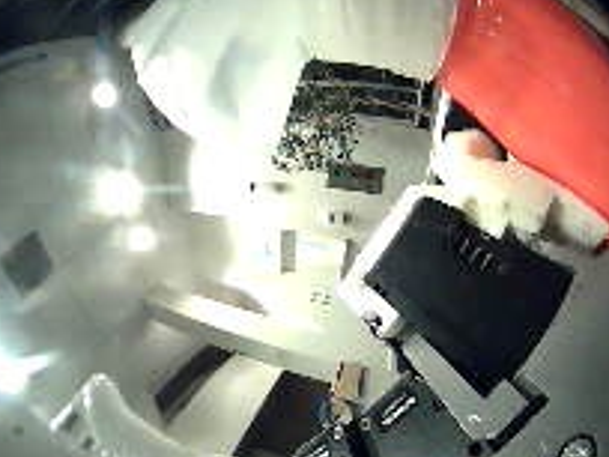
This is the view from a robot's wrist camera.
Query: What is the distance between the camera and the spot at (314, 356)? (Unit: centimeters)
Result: About 235.8 cm
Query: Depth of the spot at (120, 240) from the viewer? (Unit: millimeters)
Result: About 2670 mm
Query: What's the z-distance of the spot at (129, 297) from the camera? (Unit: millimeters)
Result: About 2774 mm
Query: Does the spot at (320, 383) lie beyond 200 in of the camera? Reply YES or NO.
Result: NO
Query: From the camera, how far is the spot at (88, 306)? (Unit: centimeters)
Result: About 210.9 cm
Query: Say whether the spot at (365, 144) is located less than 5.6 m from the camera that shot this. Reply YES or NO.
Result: YES
